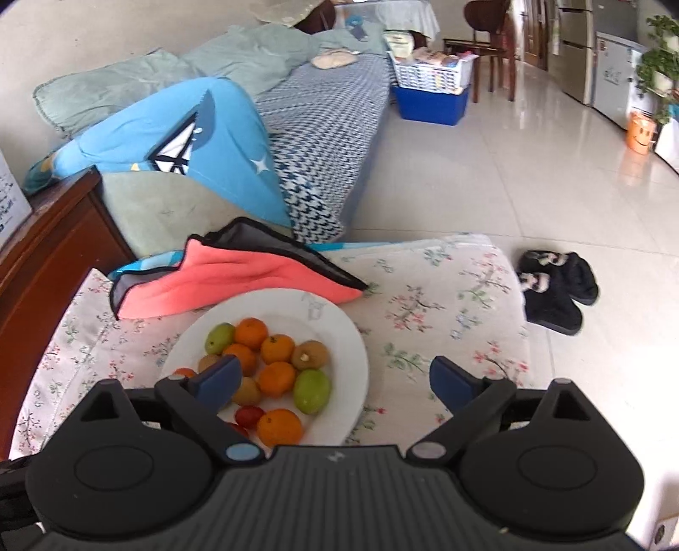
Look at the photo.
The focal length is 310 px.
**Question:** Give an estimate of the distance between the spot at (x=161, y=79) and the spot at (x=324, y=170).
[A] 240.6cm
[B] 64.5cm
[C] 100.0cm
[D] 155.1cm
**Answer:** [B] 64.5cm

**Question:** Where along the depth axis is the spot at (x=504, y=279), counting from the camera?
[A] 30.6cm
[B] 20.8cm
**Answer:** [A] 30.6cm

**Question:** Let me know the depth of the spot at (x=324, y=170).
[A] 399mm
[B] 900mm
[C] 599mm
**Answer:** [C] 599mm

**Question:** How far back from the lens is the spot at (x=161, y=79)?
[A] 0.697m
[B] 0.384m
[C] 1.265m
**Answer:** [A] 0.697m

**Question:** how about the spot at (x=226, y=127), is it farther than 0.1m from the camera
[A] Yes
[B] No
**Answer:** [A] Yes

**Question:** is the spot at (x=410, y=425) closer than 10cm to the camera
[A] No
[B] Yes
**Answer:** [A] No

